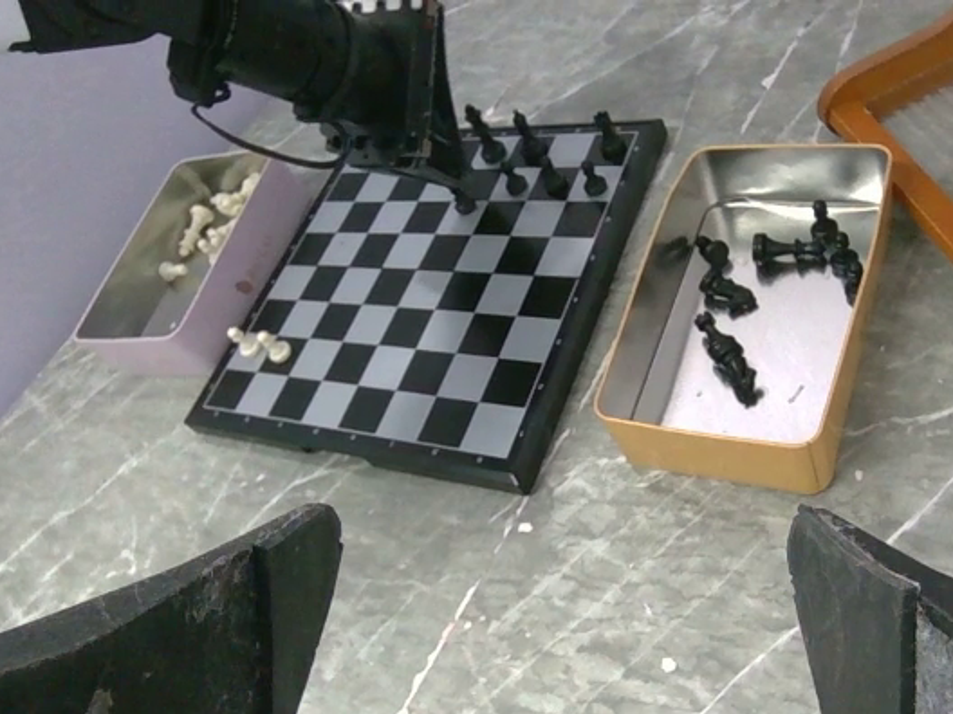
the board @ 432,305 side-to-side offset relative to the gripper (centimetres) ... left 10.2
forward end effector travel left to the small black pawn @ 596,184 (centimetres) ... 38.1
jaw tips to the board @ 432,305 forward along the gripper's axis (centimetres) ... 31.8
